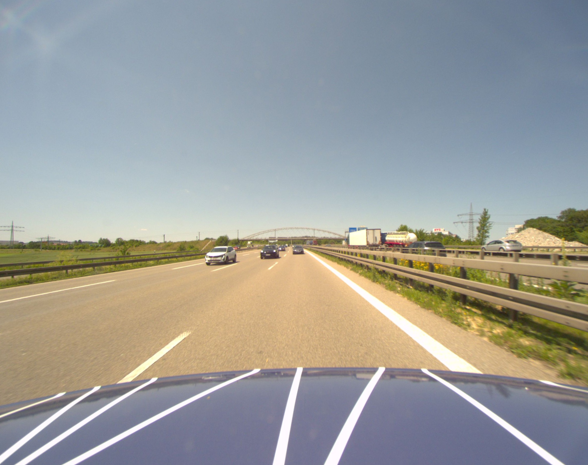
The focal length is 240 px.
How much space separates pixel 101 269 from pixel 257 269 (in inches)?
451

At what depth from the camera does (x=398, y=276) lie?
7.93 metres

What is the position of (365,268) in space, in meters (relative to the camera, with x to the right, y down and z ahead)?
(4.04, 2.01, 13.38)

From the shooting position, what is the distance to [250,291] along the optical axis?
354 inches

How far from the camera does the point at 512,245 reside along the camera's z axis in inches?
937

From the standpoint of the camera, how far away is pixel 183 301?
25.1 feet

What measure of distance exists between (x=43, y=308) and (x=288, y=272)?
9.99 meters

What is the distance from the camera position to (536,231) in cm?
6524

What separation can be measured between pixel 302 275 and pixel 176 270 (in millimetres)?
11068

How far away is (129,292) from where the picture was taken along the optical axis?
9.61m

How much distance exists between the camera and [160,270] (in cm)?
1921

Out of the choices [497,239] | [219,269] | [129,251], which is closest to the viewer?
[219,269]

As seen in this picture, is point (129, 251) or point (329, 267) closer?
point (329, 267)

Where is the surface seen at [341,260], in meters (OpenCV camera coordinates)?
(4.13, 2.45, 20.95)

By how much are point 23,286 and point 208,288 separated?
10079 millimetres

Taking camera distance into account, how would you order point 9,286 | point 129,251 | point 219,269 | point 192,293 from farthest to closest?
1. point 129,251
2. point 219,269
3. point 9,286
4. point 192,293

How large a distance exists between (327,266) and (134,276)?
41.2 ft

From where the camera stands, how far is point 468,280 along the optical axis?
773 cm

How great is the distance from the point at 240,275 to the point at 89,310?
24.8ft

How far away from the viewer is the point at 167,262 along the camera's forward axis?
26027 millimetres

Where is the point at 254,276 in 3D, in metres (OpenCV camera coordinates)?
(-2.15, 2.41, 13.28)

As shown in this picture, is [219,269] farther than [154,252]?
No
